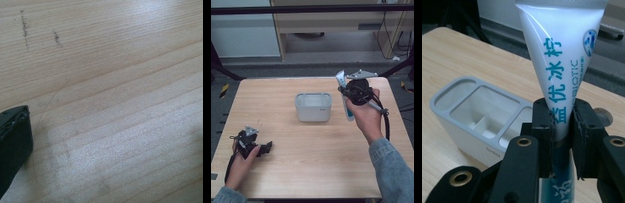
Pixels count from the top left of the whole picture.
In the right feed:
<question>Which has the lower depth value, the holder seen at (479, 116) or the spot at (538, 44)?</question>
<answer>the spot at (538, 44)</answer>
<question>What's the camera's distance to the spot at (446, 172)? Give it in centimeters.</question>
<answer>31.2 cm</answer>
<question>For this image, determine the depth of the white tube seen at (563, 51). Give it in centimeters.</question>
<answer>7.7 cm</answer>
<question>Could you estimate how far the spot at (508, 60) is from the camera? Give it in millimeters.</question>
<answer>495 mm</answer>
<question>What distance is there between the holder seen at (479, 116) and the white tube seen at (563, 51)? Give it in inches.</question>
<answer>10.4 in</answer>
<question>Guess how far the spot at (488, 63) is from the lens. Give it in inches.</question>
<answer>19.1 in</answer>
